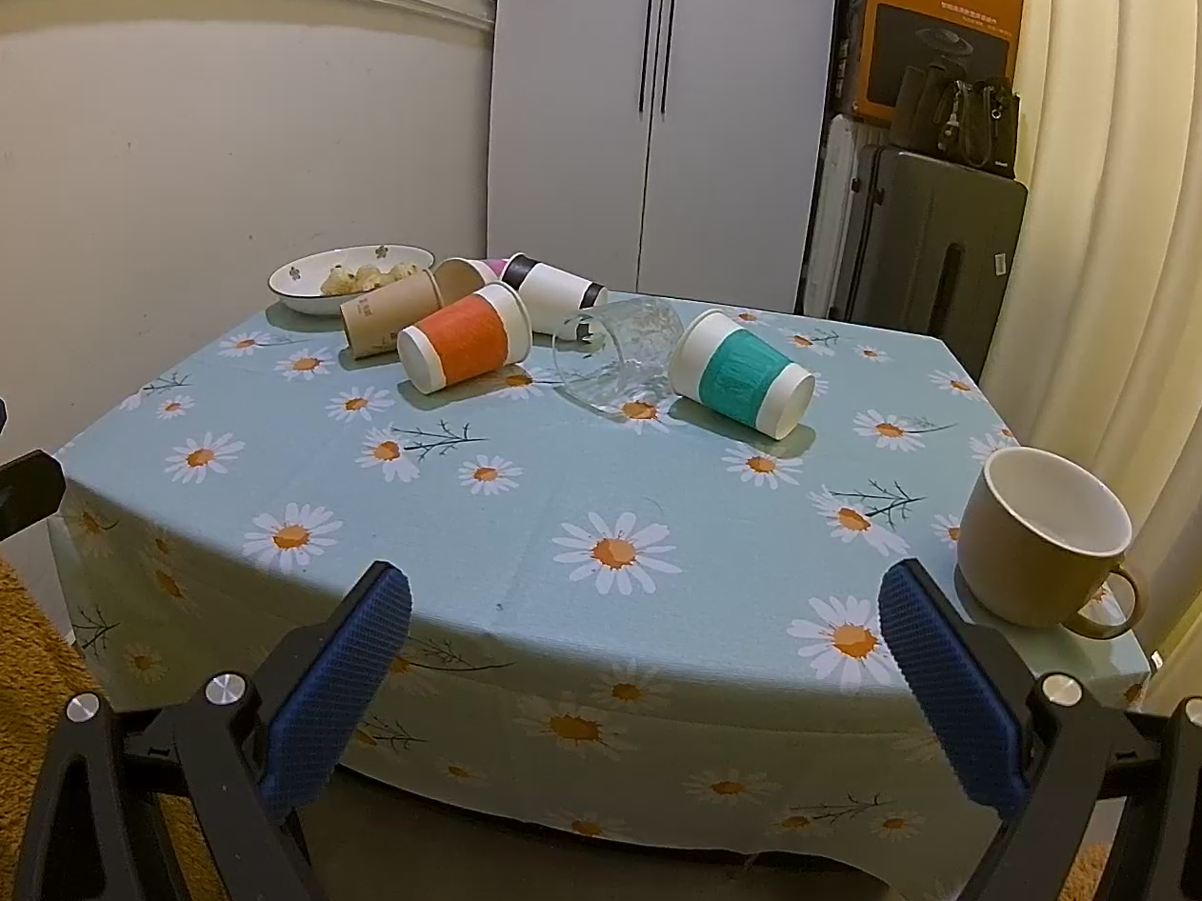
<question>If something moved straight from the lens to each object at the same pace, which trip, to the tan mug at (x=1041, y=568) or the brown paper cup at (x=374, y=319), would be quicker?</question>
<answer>the tan mug</answer>
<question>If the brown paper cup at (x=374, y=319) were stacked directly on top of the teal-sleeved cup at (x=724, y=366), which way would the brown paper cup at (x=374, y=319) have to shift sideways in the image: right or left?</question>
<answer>right</answer>
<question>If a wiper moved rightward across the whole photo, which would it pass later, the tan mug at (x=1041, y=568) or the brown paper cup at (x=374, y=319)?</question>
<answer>the tan mug</answer>
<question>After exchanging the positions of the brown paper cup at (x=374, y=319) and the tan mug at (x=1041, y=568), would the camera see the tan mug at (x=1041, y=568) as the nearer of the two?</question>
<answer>no</answer>
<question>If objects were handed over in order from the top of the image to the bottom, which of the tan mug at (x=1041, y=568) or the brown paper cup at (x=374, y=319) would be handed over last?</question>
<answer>the tan mug</answer>
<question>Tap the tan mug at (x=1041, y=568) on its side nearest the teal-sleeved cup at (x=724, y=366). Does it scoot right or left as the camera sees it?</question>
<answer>right</answer>
